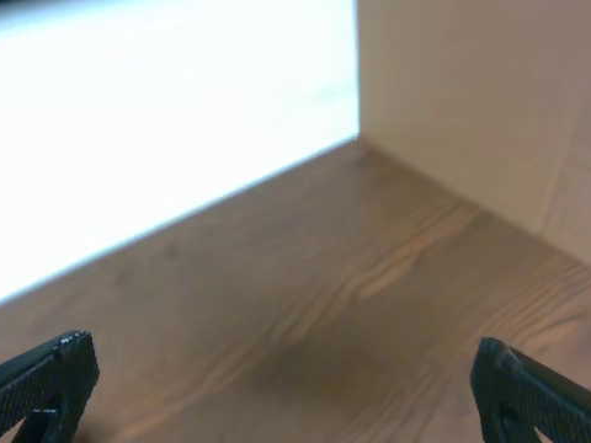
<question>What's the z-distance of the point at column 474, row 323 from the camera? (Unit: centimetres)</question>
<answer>50.1</answer>
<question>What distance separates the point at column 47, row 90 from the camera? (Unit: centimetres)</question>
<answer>52.0</answer>
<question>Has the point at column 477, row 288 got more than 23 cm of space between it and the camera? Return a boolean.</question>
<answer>true</answer>
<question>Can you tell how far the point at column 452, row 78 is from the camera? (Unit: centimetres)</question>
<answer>61.0</answer>
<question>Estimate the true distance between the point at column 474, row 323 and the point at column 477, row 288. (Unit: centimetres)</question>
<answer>5.6</answer>
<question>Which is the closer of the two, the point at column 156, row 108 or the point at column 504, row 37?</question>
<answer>point at column 504, row 37</answer>
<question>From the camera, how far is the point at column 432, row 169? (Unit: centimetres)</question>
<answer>72.5</answer>
